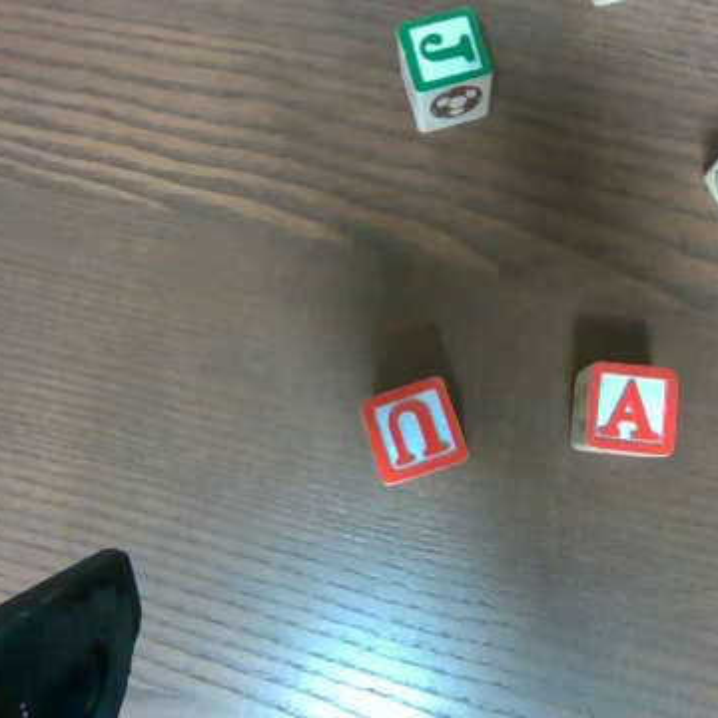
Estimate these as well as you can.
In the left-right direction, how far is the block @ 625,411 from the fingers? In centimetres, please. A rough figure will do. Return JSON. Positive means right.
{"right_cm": 6}
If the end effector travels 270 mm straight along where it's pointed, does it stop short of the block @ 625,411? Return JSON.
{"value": false}
